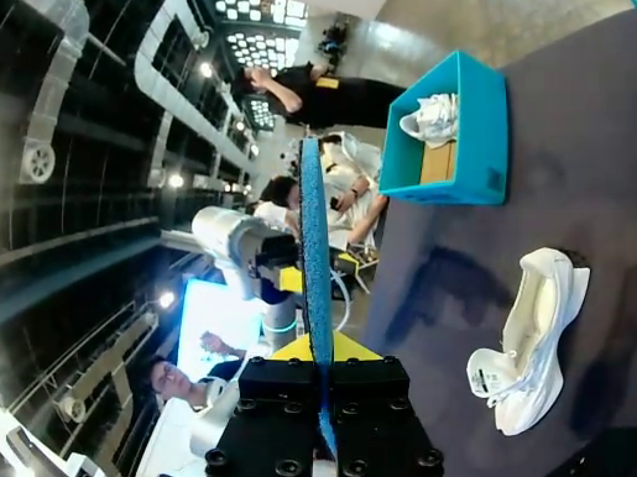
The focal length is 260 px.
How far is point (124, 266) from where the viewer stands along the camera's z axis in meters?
4.746

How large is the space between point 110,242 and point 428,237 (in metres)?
6.073

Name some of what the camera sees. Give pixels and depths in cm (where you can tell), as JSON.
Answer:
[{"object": "insole", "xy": [313, 230], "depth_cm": 9.8}, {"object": "shoe", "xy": [537, 334]}]

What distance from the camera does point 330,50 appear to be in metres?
5.998

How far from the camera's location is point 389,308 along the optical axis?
2.802 feet

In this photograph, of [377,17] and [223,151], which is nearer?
[377,17]

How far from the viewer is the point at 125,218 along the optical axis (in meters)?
4.739

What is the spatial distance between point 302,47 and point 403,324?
311.95 inches

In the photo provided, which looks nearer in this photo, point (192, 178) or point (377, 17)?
point (377, 17)

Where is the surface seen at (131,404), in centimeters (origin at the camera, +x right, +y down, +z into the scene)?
(-445.9, 393.1, 400.7)

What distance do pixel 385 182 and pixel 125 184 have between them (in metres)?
5.894

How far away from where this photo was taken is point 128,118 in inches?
150.14

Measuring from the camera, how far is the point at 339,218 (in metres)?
1.656

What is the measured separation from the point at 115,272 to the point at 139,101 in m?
3.703

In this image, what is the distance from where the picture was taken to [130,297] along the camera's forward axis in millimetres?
5069

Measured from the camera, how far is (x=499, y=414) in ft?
0.837

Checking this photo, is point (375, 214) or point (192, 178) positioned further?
point (192, 178)

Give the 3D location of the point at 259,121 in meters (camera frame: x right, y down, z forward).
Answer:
(-1.852, -3.604, 7.343)
